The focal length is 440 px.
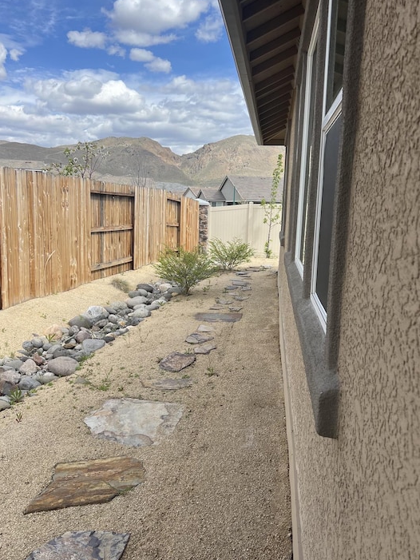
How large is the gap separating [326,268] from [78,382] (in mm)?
3100

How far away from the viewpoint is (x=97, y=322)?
6.59m

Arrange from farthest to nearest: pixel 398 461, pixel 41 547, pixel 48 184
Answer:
pixel 48 184 > pixel 41 547 > pixel 398 461

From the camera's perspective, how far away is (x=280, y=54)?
4.38m

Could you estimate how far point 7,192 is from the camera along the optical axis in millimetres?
6046

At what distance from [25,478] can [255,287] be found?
685 centimetres

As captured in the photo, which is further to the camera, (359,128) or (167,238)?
(167,238)

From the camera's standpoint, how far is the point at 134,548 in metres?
2.20

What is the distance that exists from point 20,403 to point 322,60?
12.0 feet

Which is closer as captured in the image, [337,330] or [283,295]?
[337,330]

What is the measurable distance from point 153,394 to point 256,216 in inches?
512

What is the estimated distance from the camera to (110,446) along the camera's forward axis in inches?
124

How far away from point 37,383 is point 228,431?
2159 millimetres

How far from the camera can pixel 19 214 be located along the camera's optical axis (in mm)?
6316

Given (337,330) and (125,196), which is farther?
(125,196)

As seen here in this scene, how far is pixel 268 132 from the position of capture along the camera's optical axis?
27.3ft

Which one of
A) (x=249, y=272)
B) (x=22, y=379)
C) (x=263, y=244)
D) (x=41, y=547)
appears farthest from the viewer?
(x=263, y=244)

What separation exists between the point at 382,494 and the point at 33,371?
4.58 m

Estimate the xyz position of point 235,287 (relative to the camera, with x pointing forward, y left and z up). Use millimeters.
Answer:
(9170, -541, -164)

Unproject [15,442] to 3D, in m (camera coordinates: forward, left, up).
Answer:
(3.23, 1.44, -1.20)

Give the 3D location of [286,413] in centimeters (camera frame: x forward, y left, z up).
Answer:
(336, -58, -101)

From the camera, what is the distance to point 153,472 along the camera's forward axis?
2822mm

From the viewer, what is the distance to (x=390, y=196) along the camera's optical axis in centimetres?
78
